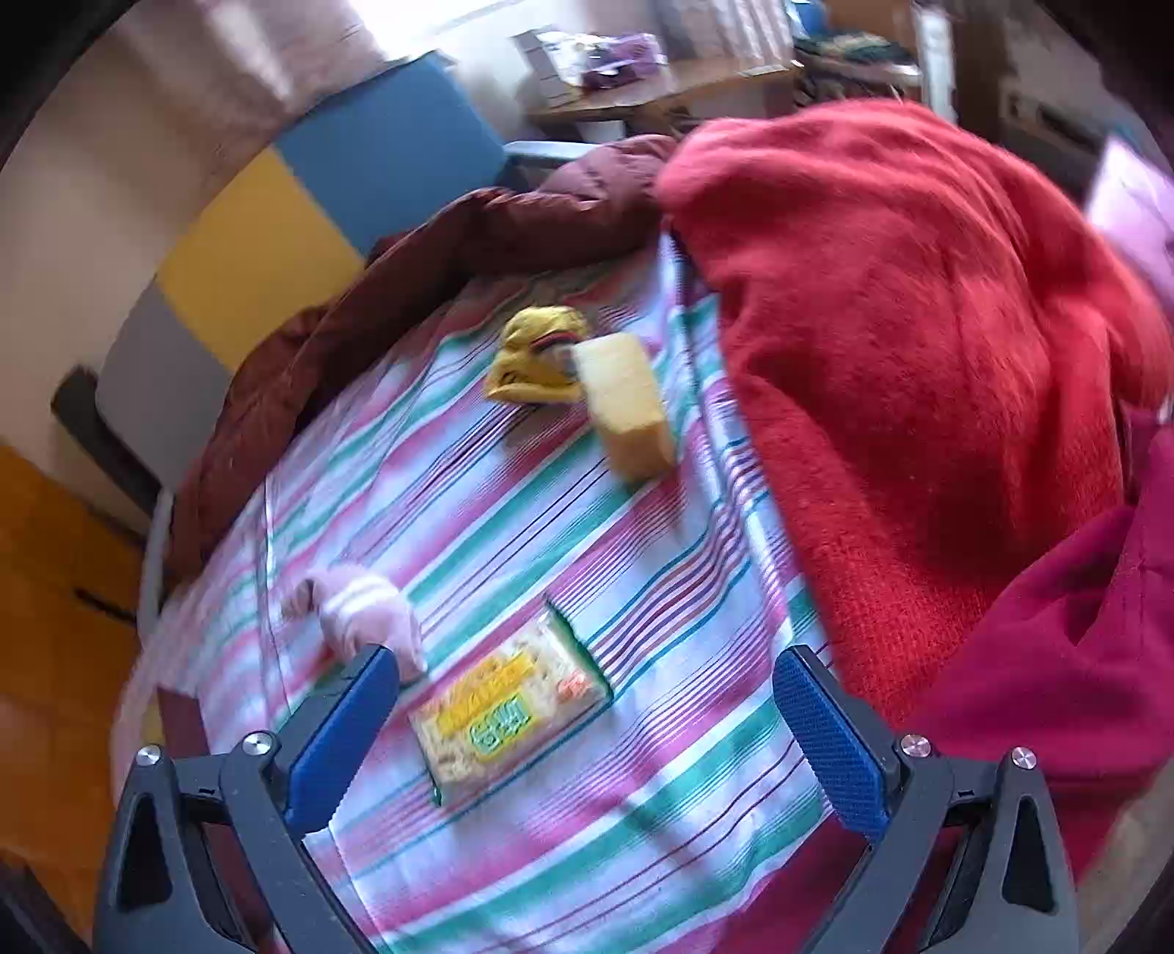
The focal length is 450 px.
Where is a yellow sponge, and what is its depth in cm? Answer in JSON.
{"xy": [621, 392], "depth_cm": 20.1}
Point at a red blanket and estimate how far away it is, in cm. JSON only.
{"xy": [931, 332], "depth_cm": 14.1}
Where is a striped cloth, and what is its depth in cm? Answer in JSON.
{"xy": [654, 816], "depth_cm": 15.6}
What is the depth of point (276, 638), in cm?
29.3
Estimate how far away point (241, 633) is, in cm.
32.7
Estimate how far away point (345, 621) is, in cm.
21.8
